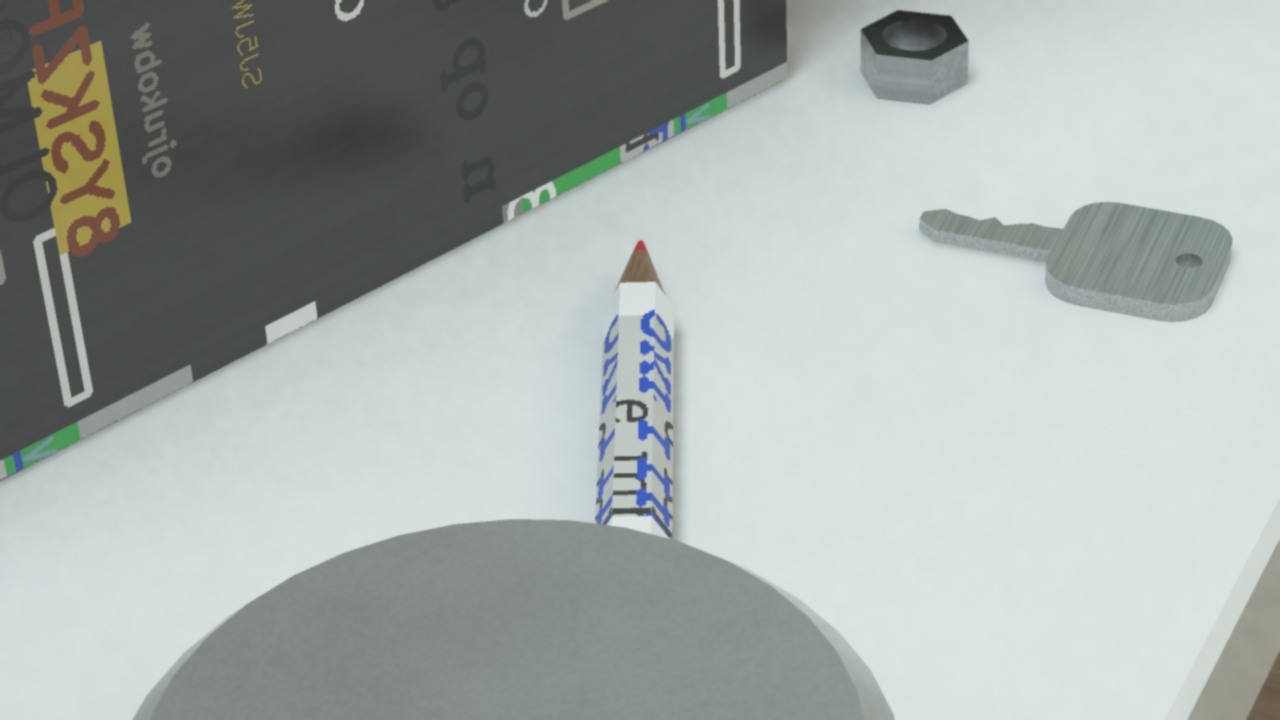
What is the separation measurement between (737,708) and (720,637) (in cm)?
1.2

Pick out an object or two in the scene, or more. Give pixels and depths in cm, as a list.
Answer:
- nut (914, 56): 47.2 cm

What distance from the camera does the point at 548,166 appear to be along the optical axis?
1.481 feet

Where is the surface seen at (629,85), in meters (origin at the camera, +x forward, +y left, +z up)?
(0.457, 0.002, 0.044)

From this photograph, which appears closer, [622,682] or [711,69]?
[622,682]

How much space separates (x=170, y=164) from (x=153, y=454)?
1.63 inches

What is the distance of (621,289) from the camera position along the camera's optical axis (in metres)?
0.417

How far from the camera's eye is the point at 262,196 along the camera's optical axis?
1.351ft

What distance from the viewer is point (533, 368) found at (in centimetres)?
41.8

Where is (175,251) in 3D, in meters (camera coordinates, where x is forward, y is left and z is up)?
(0.405, 0.066, 0.015)

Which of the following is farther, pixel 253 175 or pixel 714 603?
pixel 253 175

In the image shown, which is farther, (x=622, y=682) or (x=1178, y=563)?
(x=1178, y=563)

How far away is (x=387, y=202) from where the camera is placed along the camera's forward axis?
1.410 feet

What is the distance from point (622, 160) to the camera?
463 millimetres

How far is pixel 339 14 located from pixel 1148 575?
13.8 cm

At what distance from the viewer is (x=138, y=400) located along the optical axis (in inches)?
16.19

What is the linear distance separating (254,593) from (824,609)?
0.247 feet

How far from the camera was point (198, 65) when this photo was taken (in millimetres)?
394
